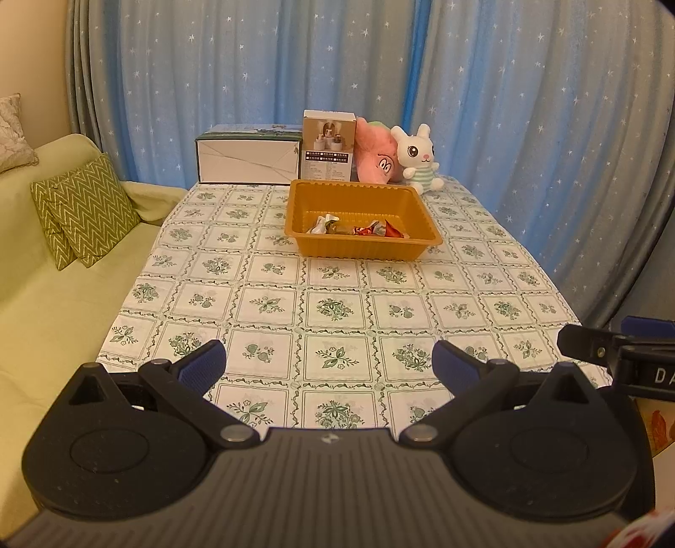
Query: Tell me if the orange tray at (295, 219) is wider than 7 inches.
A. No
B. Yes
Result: B.
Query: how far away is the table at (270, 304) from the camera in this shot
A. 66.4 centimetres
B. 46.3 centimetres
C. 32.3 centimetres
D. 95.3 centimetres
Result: B.
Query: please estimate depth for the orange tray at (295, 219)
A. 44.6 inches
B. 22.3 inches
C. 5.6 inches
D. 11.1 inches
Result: B.
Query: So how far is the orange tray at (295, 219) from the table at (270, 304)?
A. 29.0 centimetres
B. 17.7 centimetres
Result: B.
